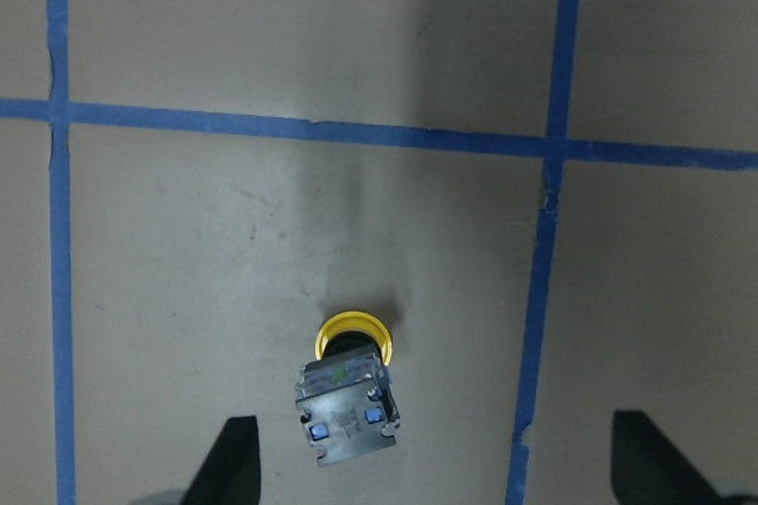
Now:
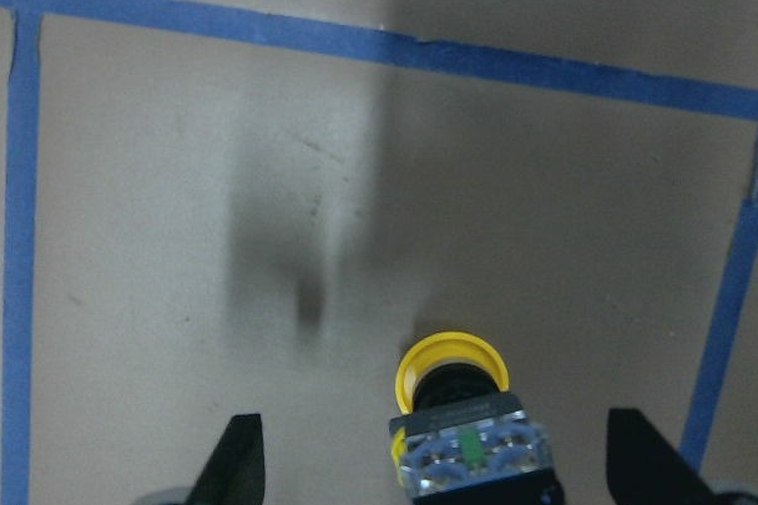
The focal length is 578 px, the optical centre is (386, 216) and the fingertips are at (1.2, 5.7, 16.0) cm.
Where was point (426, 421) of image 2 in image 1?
[318, 364]
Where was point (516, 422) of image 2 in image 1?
[367, 358]
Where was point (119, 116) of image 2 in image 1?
[121, 185]
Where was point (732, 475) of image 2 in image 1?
[559, 404]
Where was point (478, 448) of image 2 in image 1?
[341, 373]
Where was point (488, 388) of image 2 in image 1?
[361, 343]
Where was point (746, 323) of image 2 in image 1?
[553, 293]
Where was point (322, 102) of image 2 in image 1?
[251, 166]
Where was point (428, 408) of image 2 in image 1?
[325, 357]
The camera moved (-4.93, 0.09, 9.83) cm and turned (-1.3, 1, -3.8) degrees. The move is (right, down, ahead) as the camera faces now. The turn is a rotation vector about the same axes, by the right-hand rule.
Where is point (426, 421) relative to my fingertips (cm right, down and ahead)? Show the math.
Match in image 1: (318, 364)
Lens distortion: small
With the camera's turn undone = (318, 364) rotated by (1.3, -1, 3.8) degrees = (299, 345)
Disparity in x = 299 - 426 = -127 px
Pixels from centre = 299 - 386 = -87 px
Depth = (focal length × move right - pixels from centre × move ahead) / disparity = (578 × (-4.93) - (-87) × 9.83) / (-127) = (-2849.54 - (-855.21)) / (-127) = -1994.33 / (-127) = 15.7 cm
Right of the camera = (x - centre x) × depth / focal length = (426 - 386) × 15.7 / 578 = 1.1 cm
Down from the camera = (y - centre y) × depth / focal length = (421 - 216) × 15.7 / 578 = 5.6 cm
Offset = (right, down, depth) - fingertips = (1.1, 5.6, 15.7) - (1.2, 5.7, 16.0) = (-0.1, -0.1, -0.3) cm
Is that point where the fingertips would close? yes
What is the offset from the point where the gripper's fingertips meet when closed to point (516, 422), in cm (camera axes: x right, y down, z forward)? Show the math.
Match in image 1: (367, 358)
Lens distortion: small
With the camera's turn undone = (367, 358) rotated by (1.3, -1, 3.8) degrees = (348, 342)
Disparity in x = 348 - 516 = -168 px
Pixels from centre = 348 - 386 = -38 px
Depth = (focal length × move right - pixels from centre × move ahead) / disparity = (578 × (-4.93) - (-38) × 9.83) / (-168) = (-2849.54 - (-373.54)) / (-168) = -2476 / (-168) = 14.7 cm
Right of the camera = (x - centre x) × depth / focal length = (516 - 386) × 14.7 / 578 = 3.3 cm
Down from the camera = (y - centre y) × depth / focal length = (422 - 216) × 14.7 / 578 = 5.2 cm
Offset = (right, down, depth) - fingertips = (3.3, 5.2, 14.7) - (1.2, 5.7, 16.0) = (2.1, -0.5, -1.3) cm
Is that point where the fingertips would close? maybe
